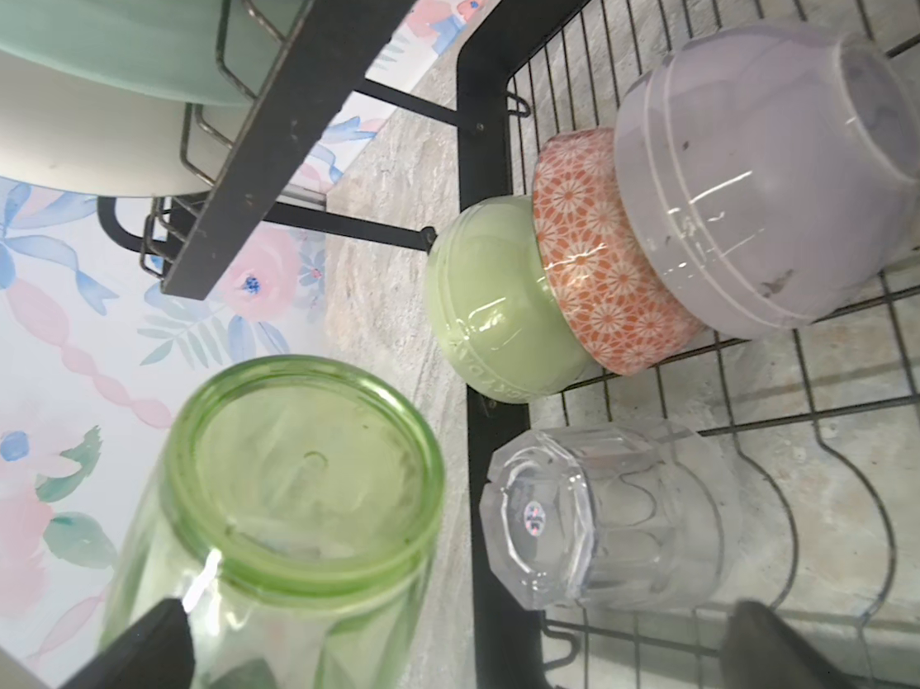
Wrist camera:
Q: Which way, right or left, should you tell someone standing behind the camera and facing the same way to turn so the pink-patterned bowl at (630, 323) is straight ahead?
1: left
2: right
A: 2: right
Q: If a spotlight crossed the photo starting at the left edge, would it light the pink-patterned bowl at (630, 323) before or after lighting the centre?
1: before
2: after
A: 2: after
